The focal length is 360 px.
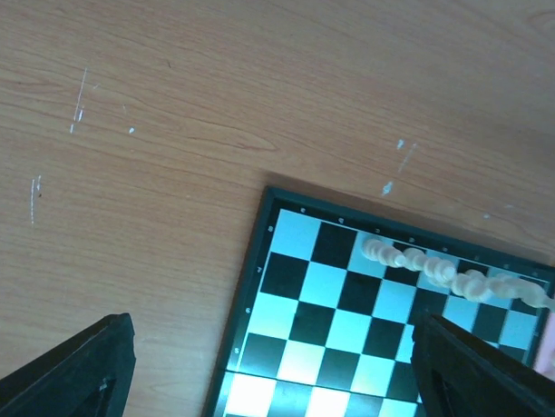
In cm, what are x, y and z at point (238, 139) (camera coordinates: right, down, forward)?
(-3.0, -5.2, 27.0)

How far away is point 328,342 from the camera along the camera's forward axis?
27.9 cm

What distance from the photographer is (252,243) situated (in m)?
0.27

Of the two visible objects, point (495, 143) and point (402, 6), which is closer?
point (402, 6)

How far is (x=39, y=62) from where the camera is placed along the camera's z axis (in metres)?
0.24

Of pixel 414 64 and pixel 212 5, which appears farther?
pixel 414 64

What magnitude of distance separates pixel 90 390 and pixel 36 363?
1.4 cm

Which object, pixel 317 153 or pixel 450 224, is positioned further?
pixel 450 224

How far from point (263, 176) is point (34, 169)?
6.39 inches

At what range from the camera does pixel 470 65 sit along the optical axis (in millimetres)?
305

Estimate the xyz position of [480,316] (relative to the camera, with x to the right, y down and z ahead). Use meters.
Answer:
(0.175, 0.093, 0.306)

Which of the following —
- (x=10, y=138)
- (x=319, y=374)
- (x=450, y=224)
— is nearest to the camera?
(x=10, y=138)

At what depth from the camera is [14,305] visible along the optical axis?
0.25 metres

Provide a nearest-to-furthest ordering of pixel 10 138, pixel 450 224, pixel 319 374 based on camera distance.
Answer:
1. pixel 10 138
2. pixel 319 374
3. pixel 450 224

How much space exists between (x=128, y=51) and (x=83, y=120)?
59 mm

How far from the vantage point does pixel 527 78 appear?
31.7cm

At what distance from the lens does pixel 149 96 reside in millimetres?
255

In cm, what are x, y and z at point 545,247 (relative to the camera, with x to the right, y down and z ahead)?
(25.2, 3.7, 33.5)

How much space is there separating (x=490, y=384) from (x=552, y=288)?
0.33m

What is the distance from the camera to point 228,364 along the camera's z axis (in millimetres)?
265

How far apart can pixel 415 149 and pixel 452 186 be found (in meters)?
0.05

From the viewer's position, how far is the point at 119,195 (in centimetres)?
25.6

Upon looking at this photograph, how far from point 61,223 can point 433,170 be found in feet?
0.97
